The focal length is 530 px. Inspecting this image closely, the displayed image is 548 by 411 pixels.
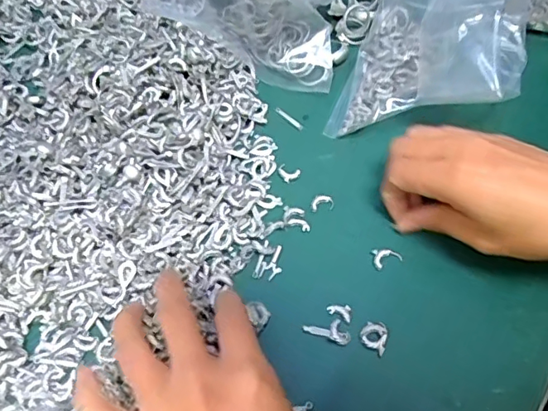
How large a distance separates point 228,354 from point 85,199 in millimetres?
140

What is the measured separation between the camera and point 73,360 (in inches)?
11.20

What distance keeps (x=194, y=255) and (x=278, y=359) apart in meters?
0.077

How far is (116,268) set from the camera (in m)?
0.302

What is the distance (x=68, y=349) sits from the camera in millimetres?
287

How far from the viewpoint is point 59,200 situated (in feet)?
1.024

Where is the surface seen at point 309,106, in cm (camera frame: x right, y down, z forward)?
(2.5, -6.9, 37.1)

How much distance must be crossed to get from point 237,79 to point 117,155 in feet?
0.337

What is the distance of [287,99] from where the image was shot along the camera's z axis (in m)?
0.373

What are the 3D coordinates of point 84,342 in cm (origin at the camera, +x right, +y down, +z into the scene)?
(-10.3, 7.5, 29.0)

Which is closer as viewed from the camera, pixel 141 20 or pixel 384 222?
pixel 384 222

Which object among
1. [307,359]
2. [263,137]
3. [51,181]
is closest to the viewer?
[307,359]

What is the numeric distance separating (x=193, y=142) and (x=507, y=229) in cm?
19.0

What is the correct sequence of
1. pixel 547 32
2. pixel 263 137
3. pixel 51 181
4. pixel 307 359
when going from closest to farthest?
1. pixel 307 359
2. pixel 51 181
3. pixel 263 137
4. pixel 547 32

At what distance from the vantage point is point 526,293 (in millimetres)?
301

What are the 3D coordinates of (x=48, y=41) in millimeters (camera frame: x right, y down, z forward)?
(-167, -122, 394)

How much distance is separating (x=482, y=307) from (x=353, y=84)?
0.173 metres

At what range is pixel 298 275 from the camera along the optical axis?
0.312 m

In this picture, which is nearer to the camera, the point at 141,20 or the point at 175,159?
the point at 175,159

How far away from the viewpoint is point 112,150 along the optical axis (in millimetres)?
330

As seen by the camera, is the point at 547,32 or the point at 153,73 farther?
the point at 547,32

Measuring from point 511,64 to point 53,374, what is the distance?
0.337 metres

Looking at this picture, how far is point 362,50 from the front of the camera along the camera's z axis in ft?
1.247
